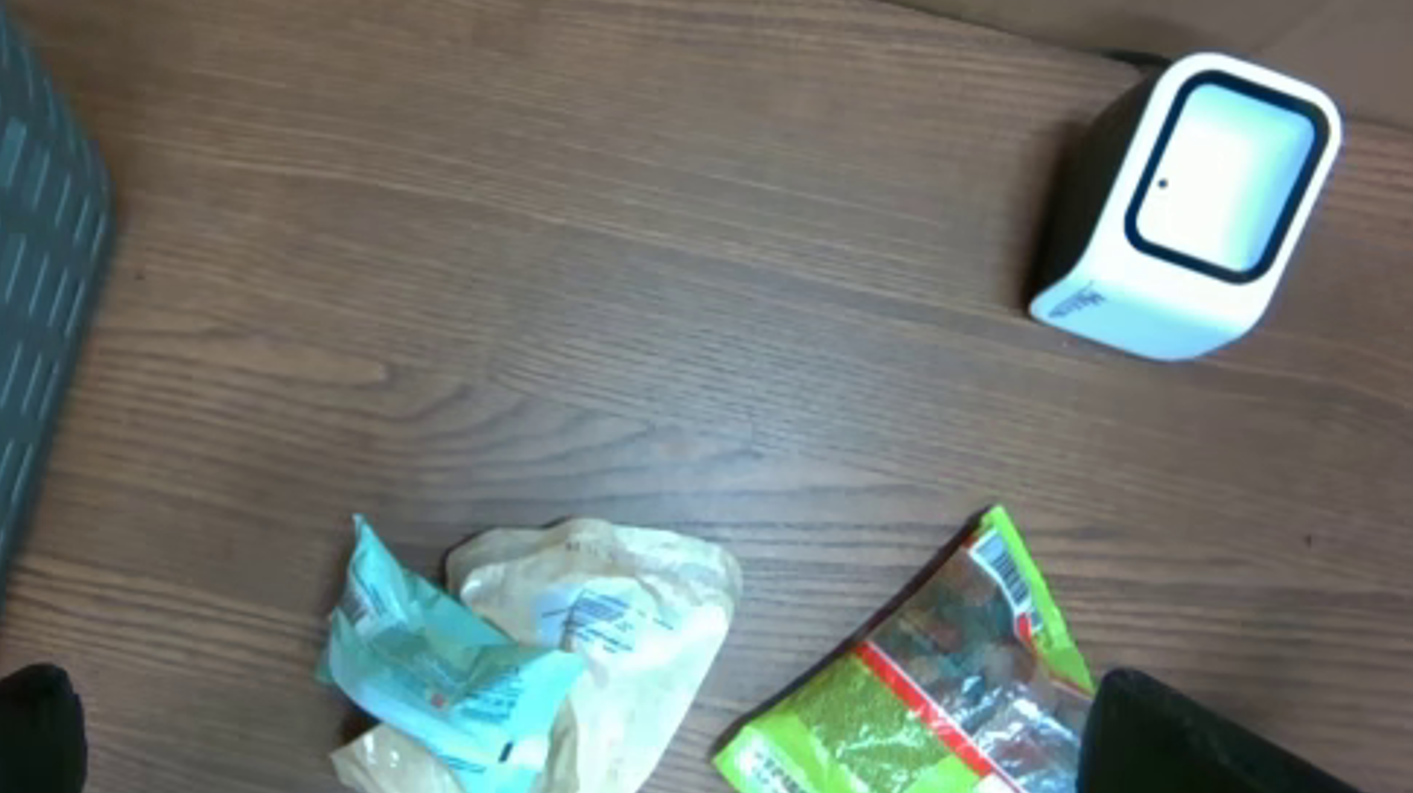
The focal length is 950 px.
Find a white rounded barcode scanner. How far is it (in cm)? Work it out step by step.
Pixel: (1195, 170)
Edge pixels: (1117, 348), (1246, 61)
Apparent size = sqrt((1246 - 1117)**2 + (348 - 61)**2) = 315 px
Real size ~ 14.0 cm
Depth = focal length * real size / apparent size = 950 * 14.0 / 315 = 42.2 cm
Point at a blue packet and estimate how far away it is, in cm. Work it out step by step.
Pixel: (470, 689)
Edge pixels: (335, 610), (549, 746)
Apparent size = sqrt((549 - 335)**2 + (746 - 610)**2) = 254 px
Real size ~ 10.4 cm
Depth = focal length * real size / apparent size = 950 * 10.4 / 254 = 38.9 cm
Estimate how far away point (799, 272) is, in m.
0.483
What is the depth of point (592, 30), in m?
0.495
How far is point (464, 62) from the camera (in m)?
0.487
